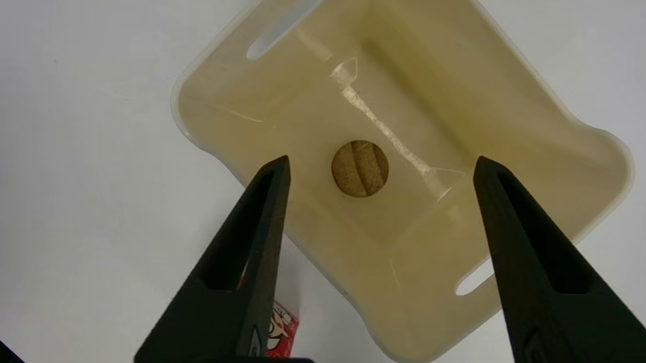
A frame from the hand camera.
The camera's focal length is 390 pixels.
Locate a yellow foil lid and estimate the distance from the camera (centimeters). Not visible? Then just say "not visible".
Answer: not visible
camera to the point at (x=2, y=274) distance pls
Tell me briefly.
Answer: Looks like 25.9 centimetres.
Locate a small tan wooden cylinder and estimate the distance from the camera (centimeters). Not visible? Then just say "not visible".
Answer: (x=359, y=168), 23.8 centimetres
